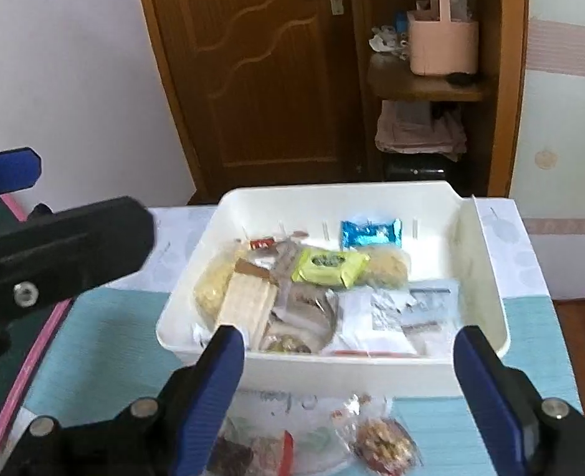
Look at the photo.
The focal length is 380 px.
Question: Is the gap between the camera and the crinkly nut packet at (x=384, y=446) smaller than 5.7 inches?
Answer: no

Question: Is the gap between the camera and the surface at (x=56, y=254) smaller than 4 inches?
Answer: yes

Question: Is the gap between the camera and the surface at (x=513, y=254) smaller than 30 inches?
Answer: yes

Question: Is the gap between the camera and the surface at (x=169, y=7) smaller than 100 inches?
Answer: yes

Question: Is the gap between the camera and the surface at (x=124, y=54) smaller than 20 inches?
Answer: no

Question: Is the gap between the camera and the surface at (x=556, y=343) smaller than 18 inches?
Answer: yes

